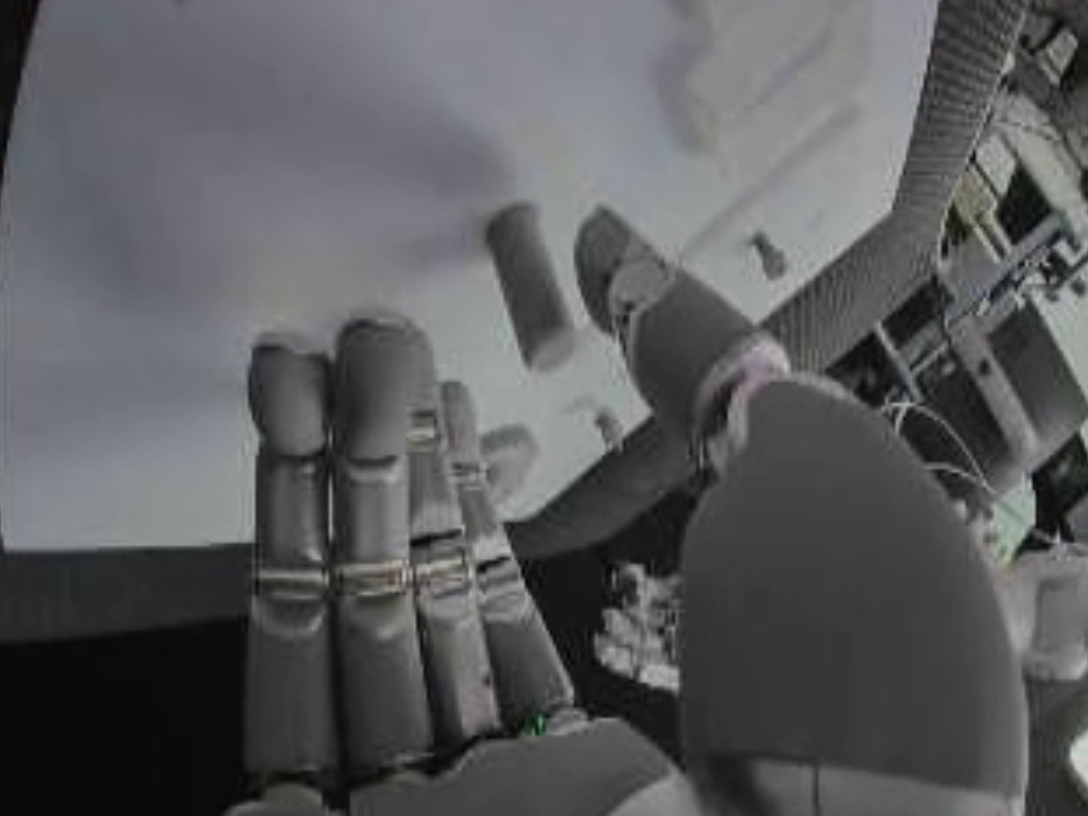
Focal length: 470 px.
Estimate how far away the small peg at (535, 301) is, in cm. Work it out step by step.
Actual size ≈ 4.1 cm
Edge pixels: (508, 210), (555, 364)
Size in pixels = √((555 - 508)² + (364 - 210)²) = 161 px
Depth = focal length · actual size / size in pixels = 470 · 4.1 / 161 = 12.0 cm
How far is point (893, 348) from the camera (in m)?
1.06
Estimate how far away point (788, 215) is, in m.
0.23
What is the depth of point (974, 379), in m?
1.00
